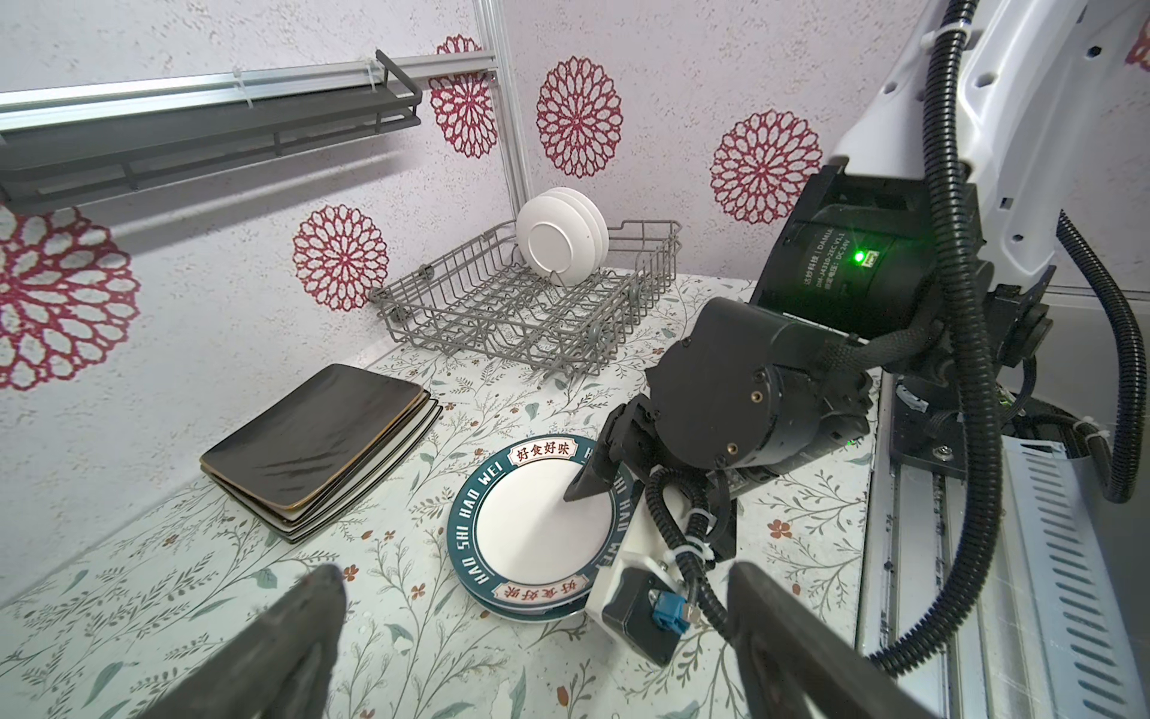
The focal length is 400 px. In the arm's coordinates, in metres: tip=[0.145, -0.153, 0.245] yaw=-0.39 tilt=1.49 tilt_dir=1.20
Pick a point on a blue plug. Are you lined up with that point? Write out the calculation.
Blue plug: pixel (668, 610)
Spot straight below the gripper: below the picture
Gap right in the picture ≈ 0.046 m
Gap up in the picture ≈ 0.060 m
Picture right, in the arm's axes = (cos(yaw), sin(yaw)) = (cos(-0.39), sin(-0.39)) = (0.925, -0.380)
Picture up, in the arm's axes = (-sin(yaw), cos(yaw)) = (0.380, 0.925)
Move = gap right × picture right + gap up × picture up = 0.046 × (0.925, -0.380) + 0.060 × (0.380, 0.925) = (0.065, 0.038) m
Goal = tip + move = (0.145, -0.153) + (0.065, 0.038) = (0.210, -0.115) m
Distance to move = √(0.065² + 0.038²) = 0.075 m
Lined up (within 0.02 m)? 0.075 ≥ 0.02, so no
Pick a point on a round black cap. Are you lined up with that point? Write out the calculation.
Round black cap: pixel (722, 399)
Spot straight below the gripper: below the picture
Gap right in the picture ≈ 0.075 m
Gap up in the picture ≈ 0.081 m
Picture right, in the arm's axes = (cos(yaw), sin(yaw)) = (cos(-0.39), sin(-0.39)) = (0.925, -0.380)
Picture up, in the arm's axes = (-sin(yaw), cos(yaw)) = (0.380, 0.925)
Move = gap right × picture right + gap up × picture up = 0.075 × (0.925, -0.380) + 0.081 × (0.380, 0.925) = (0.100, 0.046) m
Goal = tip + move = (0.145, -0.153) + (0.100, 0.046) = (0.245, -0.107) m
Distance to move = √(0.100² + 0.046²) = 0.110 m
Lined up (within 0.02 m)? 0.110 ≥ 0.02, so no
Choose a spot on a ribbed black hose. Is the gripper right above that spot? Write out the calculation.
Ribbed black hose: pixel (953, 249)
Spot straight below the gripper: below the picture
Gap right in the picture ≈ 0.164 m
Gap up in the picture ≈ 0.093 m
Picture right, in the arm's axes = (cos(yaw), sin(yaw)) = (cos(-0.39), sin(-0.39)) = (0.925, -0.380)
Picture up, in the arm's axes = (-sin(yaw), cos(yaw)) = (0.380, 0.925)
Move = gap right × picture right + gap up × picture up = 0.164 × (0.925, -0.380) + 0.093 × (0.380, 0.925) = (0.187, 0.024) m
Goal = tip + move = (0.145, -0.153) + (0.187, 0.024) = (0.332, -0.129) m
Distance to move = √(0.187² + 0.024²) = 0.189 m
Lined up (within 0.02 m)? 0.189 ≥ 0.02, so no
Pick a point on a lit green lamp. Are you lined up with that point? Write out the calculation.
Lit green lamp: pixel (860, 256)
Spot straight below the gripper: below the picture
Gap right in the picture ≈ 0.160 m
Gap up in the picture ≈ 0.133 m
Picture right, in the arm's axes = (cos(yaw), sin(yaw)) = (cos(-0.39), sin(-0.39)) = (0.925, -0.380)
Picture up, in the arm's axes = (-sin(yaw), cos(yaw)) = (0.380, 0.925)
Move = gap right × picture right + gap up × picture up = 0.160 × (0.925, -0.380) + 0.133 × (0.380, 0.925) = (0.199, 0.062) m
Goal = tip + move = (0.145, -0.153) + (0.199, 0.062) = (0.344, -0.091) m
Distance to move = √(0.199² + 0.062²) = 0.208 m
Lined up (within 0.02 m)? 0.208 ≥ 0.02, so no
